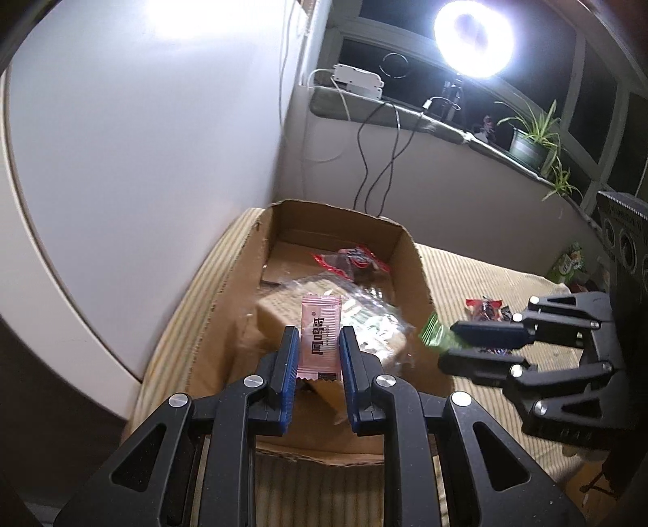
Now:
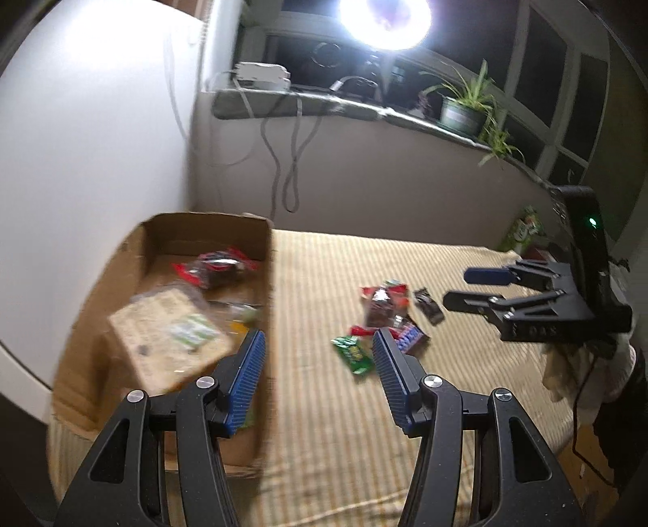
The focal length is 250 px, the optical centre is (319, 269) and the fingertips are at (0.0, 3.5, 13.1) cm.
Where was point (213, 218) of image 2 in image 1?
[347, 214]
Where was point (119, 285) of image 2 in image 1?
[251, 266]
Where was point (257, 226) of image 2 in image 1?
[392, 231]
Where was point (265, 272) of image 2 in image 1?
[407, 275]
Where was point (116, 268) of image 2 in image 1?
[250, 248]
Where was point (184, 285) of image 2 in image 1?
[336, 277]
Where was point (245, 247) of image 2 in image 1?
[372, 248]
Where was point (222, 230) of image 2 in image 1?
[353, 228]
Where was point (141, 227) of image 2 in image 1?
[270, 209]
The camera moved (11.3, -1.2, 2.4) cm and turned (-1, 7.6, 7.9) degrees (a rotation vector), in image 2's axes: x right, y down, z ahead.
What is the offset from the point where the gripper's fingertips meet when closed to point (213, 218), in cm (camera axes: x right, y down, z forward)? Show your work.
In image 1: (347, 214)
Lens distortion: too large to triangulate
Depth ≈ 27.5 cm
Right of the camera ≈ -12.7 cm
Down from the camera ≈ -6.0 cm
Offset = (right, down, depth) − fingertips = (-12.7, -6.0, 27.5) − (0.0, 3.5, 13.1) = (-12.7, -9.5, 14.4) cm
If I closed now, would that point be between the fingertips? no
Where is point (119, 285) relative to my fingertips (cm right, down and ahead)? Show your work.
In image 1: (251, 266)
Lens distortion: too large to triangulate
Depth ≈ 19.9 cm
Right of the camera ≈ -20.9 cm
Down from the camera ≈ 1.7 cm
Offset = (right, down, depth) − fingertips = (-20.9, 1.7, 19.9) − (0.0, 3.5, 13.1) = (-20.9, -1.8, 6.8) cm
If I closed now, would that point be between the fingertips? no
